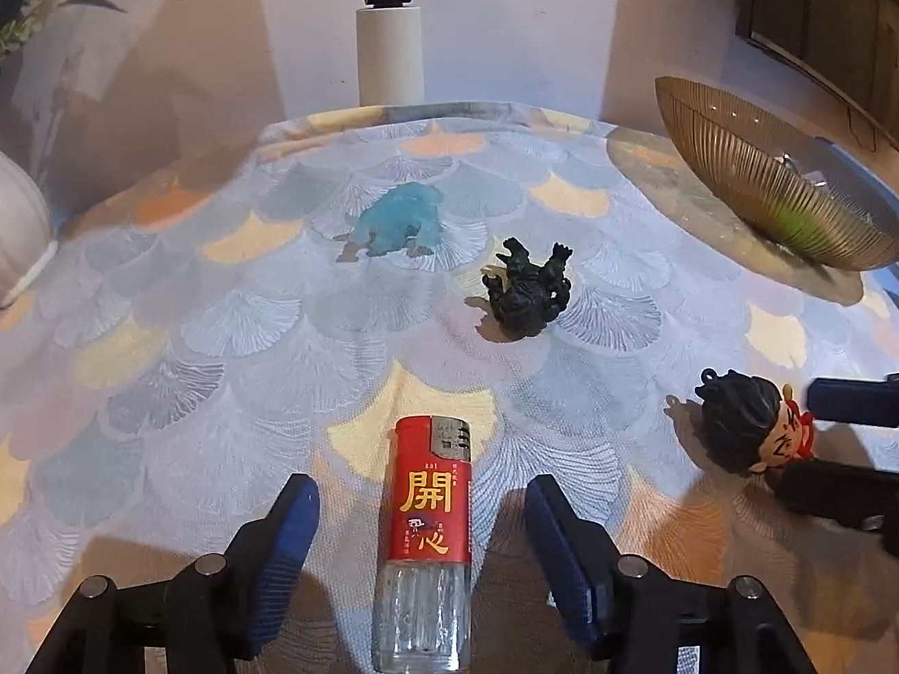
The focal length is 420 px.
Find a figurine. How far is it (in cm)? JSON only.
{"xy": [539, 291], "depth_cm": 15.8}
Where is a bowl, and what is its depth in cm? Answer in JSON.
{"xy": [737, 142], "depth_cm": 17.1}
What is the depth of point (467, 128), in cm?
26.4
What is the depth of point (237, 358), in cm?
15.7
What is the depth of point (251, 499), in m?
0.122
